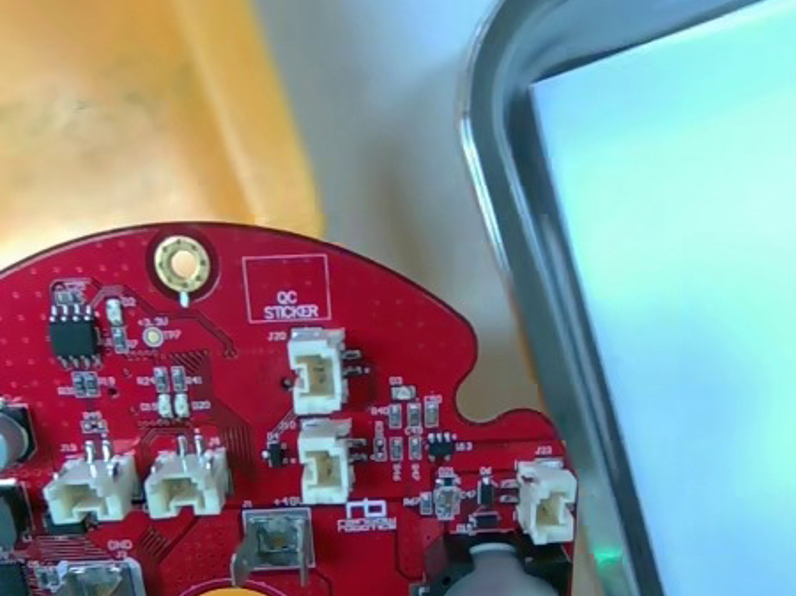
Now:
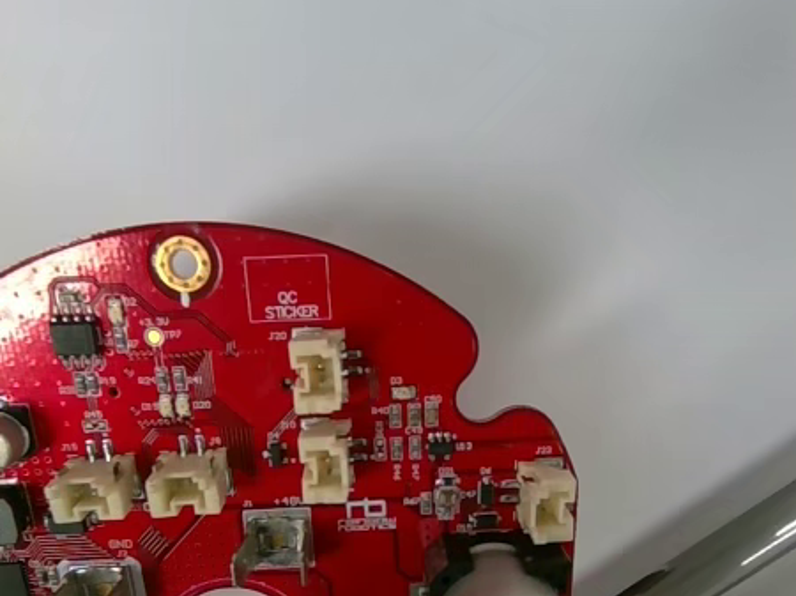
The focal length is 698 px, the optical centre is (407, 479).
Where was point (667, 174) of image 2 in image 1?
out of view
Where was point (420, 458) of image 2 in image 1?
moved
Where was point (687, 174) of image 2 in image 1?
out of view
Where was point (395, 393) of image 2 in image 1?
moved
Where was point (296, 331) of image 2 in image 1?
moved
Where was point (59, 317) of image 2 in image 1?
moved
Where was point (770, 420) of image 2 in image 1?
out of view
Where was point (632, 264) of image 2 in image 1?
out of view
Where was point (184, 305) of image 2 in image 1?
moved
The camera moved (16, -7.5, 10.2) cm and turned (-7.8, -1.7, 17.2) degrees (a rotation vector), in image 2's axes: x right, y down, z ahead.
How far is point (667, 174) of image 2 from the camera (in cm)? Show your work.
Match in image 1: out of view, so can't triangulate
Depth ~ 11.3 cm
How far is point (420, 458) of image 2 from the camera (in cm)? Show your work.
Match in image 1: it moved, so can't triangulate
Depth ~ 9.5 cm
